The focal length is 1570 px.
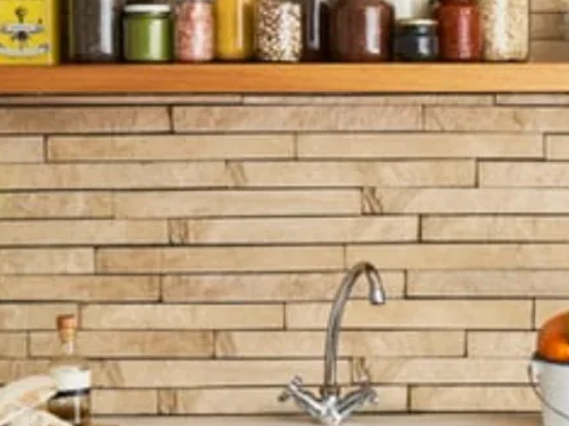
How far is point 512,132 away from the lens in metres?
2.72

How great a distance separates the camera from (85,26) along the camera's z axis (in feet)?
8.47

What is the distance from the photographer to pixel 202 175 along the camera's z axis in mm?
2748

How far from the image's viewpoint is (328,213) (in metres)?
2.74

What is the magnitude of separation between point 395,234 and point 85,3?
67cm

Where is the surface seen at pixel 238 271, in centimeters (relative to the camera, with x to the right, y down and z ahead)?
(-8, 10, 275)

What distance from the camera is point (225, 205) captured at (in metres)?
2.75

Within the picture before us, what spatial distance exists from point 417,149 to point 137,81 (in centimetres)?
53

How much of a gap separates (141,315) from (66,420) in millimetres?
286

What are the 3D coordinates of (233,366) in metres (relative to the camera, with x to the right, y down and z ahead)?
(-0.09, 0.27, 2.76)

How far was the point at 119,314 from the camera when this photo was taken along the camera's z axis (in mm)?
2760

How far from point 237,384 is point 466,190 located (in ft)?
1.73

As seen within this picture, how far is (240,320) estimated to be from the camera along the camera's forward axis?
9.04 feet

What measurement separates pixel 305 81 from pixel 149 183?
414 mm

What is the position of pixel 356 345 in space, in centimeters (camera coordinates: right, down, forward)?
(13, 23, 275)

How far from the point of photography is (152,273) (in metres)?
2.76

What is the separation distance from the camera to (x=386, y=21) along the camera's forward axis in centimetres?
254

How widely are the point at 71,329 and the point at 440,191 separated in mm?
682
